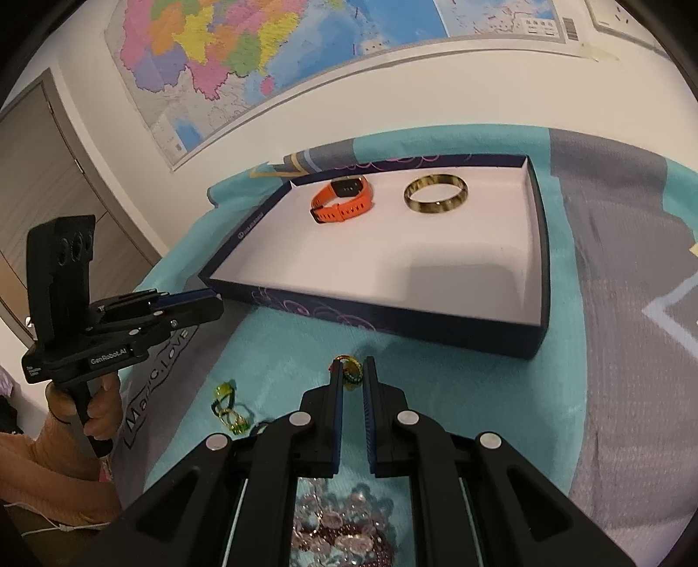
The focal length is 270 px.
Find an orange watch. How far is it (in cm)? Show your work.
Location: (354, 186)
Edges: (310, 210), (371, 189)
Size in pixels = √((371 - 310)² + (210 - 189)²) = 65 px
Real size ≈ 6.6 cm
Distance = focal length × real size / size in pixels = 270 × 6.6 / 65 = 27.4 cm
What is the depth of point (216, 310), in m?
0.178
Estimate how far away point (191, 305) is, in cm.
16.6
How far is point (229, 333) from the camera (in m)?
0.221
